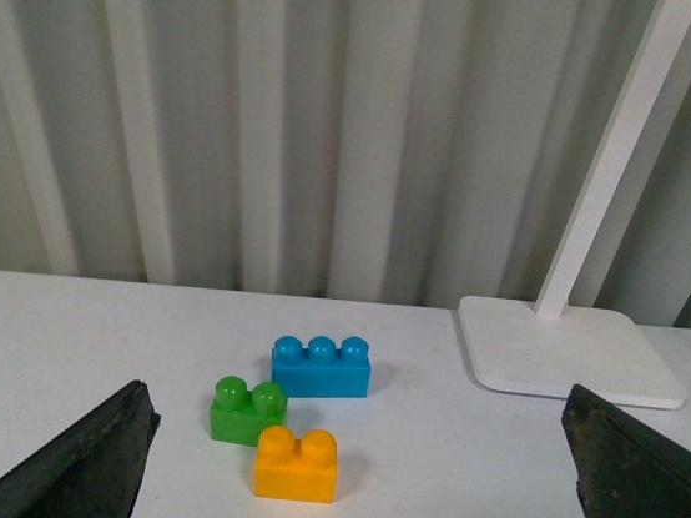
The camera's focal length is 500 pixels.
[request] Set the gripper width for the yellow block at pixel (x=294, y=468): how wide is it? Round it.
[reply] Something like 6 centimetres.
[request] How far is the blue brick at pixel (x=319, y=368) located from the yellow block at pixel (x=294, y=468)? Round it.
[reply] Looks like 12 centimetres.
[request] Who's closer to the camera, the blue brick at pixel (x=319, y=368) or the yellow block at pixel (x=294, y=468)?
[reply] Closer: the yellow block
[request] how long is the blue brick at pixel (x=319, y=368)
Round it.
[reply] Roughly 9 centimetres.
